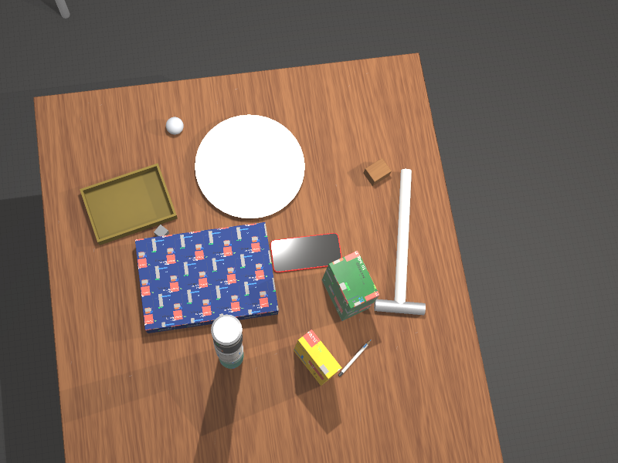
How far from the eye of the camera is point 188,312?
182.6 cm

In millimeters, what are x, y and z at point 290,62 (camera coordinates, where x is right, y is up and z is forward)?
(-63, 563, 2872)

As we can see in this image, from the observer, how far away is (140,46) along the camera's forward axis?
2.849m

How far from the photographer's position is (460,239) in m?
2.757

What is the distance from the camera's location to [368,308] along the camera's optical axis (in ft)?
6.232

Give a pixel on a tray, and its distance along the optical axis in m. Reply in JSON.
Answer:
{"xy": [128, 204], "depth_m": 1.926}

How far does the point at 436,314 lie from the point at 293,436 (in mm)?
412

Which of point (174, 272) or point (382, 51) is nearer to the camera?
point (174, 272)

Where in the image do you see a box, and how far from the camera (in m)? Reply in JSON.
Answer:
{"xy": [316, 357], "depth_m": 1.697}

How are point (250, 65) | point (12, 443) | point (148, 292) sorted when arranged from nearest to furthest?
point (148, 292), point (12, 443), point (250, 65)

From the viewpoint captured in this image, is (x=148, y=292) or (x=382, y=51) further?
(x=382, y=51)

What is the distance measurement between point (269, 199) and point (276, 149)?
123 millimetres

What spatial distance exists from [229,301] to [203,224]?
199mm

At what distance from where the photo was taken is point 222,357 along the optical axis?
165.2cm

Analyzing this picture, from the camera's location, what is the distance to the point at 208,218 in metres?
1.933

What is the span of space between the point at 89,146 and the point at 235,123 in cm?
33.3

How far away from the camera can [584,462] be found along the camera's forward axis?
260.5 centimetres

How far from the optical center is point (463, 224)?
9.090ft

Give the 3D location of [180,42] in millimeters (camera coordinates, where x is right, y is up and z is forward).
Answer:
(-427, 628, 2863)
